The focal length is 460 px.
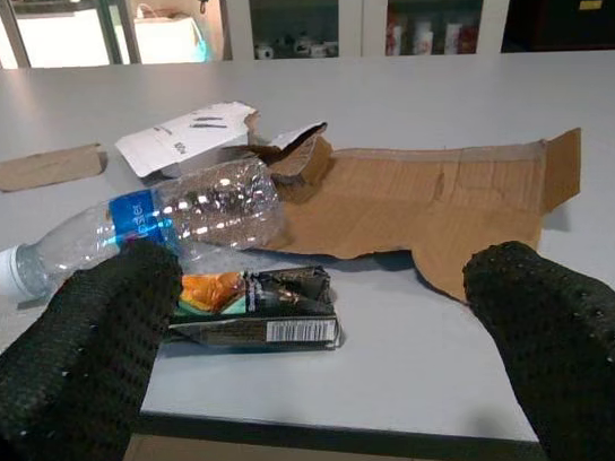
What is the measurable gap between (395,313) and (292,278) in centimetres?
5.4

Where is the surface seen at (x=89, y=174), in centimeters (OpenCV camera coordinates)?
(-18.5, -4.8, 37.8)

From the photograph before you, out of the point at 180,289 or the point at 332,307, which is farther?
the point at 332,307

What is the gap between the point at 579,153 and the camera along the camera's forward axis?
0.852 ft

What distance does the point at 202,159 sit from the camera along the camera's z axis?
35.7 cm

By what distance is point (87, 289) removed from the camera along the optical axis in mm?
71

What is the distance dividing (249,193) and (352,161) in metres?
0.13

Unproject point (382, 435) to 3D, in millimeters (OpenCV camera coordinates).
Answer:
(28, 77, 174)

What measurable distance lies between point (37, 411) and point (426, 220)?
25.1 centimetres

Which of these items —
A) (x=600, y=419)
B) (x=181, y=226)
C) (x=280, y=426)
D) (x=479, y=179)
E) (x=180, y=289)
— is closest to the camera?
(x=600, y=419)

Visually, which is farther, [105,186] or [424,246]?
[105,186]

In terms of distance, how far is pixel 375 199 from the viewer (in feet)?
1.02

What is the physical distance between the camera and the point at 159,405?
0.18m

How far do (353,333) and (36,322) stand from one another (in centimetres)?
16.5

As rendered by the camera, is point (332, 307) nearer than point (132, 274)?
No

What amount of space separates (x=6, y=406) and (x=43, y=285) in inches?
8.36

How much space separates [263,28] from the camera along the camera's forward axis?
1143 mm

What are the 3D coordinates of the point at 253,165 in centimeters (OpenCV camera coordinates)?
(-3.0, -3.6, 25.2)

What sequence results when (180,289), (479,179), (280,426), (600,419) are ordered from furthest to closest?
(479,179)
(280,426)
(180,289)
(600,419)

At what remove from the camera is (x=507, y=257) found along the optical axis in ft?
0.30

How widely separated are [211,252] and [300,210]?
0.08 metres

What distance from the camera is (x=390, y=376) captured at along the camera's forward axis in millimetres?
194

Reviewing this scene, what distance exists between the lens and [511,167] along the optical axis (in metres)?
0.30
